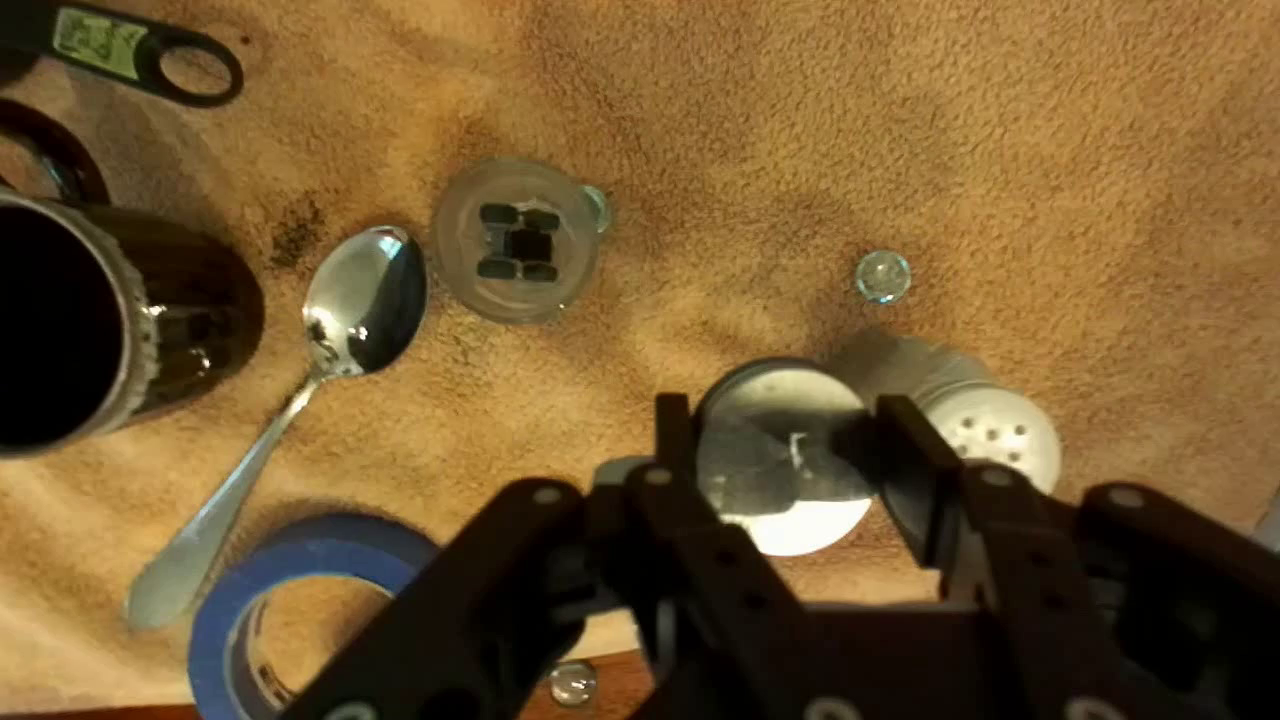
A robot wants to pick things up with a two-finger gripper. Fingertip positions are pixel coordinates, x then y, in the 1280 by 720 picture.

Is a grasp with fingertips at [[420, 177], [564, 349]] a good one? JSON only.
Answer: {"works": true}

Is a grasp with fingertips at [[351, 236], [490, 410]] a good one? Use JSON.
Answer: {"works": false, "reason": "misses"}

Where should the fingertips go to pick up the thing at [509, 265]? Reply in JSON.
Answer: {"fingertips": [[490, 343], [517, 128]]}

